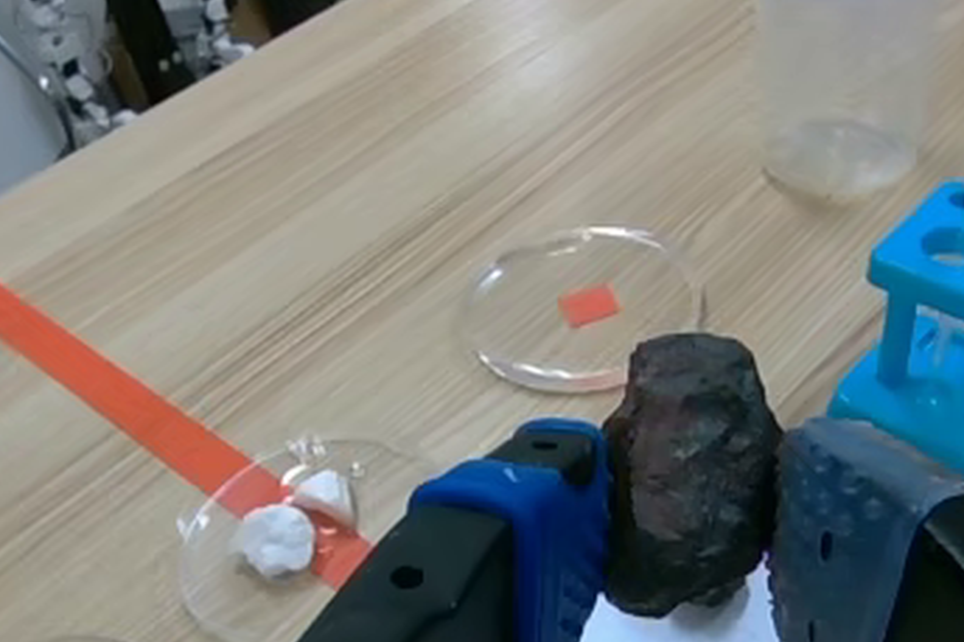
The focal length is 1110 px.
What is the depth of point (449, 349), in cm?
42.4
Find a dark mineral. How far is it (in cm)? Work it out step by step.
Position in the image: (690, 427)
Edge pixels: (693, 335), (693, 601)
Size in the image = 601 − 335 = 266 px
Actual size ≈ 3.6 cm
Depth = focal length × actual size ÷ size in the image = 1110 × 3.6 ÷ 266 = 15.0 cm
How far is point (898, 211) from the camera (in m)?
0.453
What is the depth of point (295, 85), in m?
0.582
